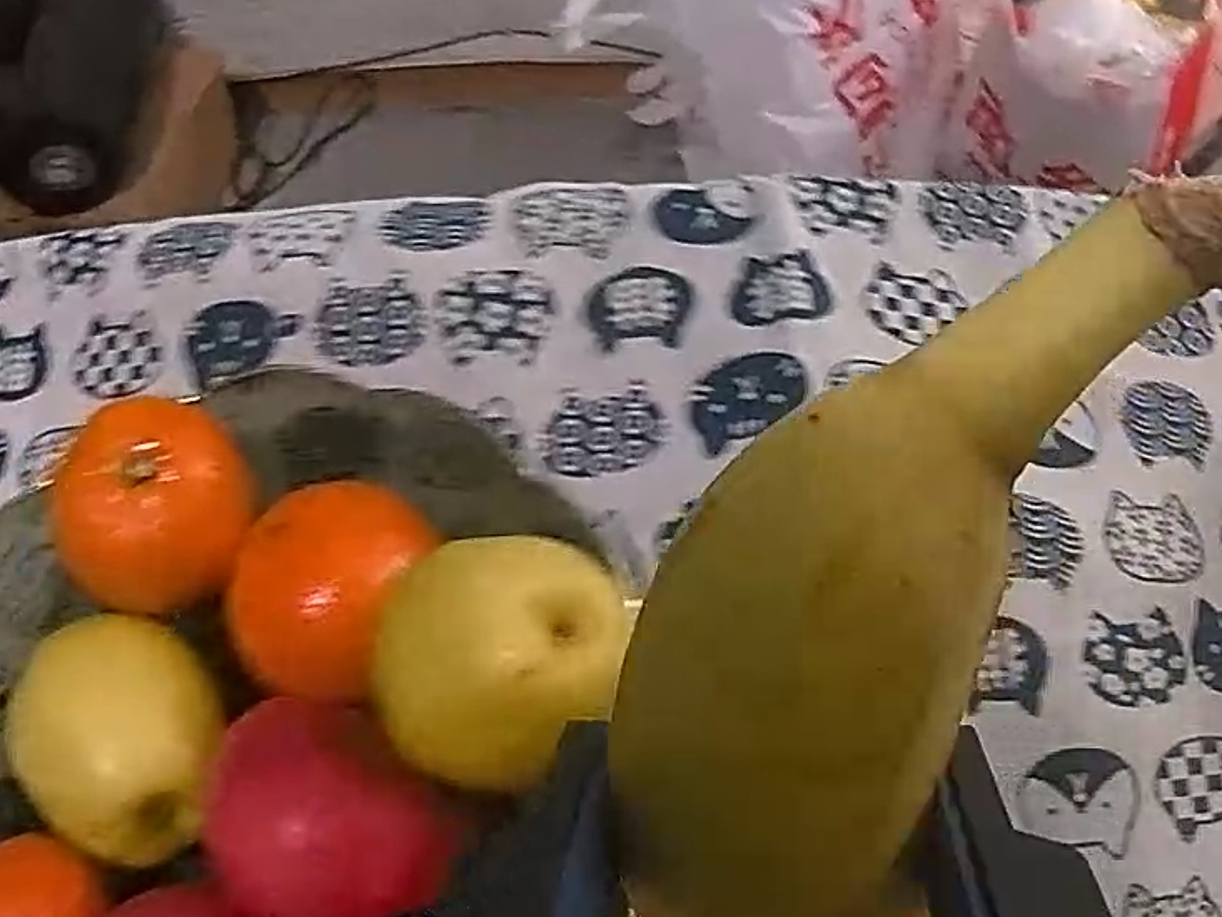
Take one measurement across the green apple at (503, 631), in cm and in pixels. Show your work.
Physical span ≈ 5.9 cm
Endpoints: (464, 788), (527, 537)
Span in pixels = √((527 - 464)² + (788 - 537)²) = 259 px
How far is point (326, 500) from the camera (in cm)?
26.8
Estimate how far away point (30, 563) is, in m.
0.280
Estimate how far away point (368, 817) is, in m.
0.218
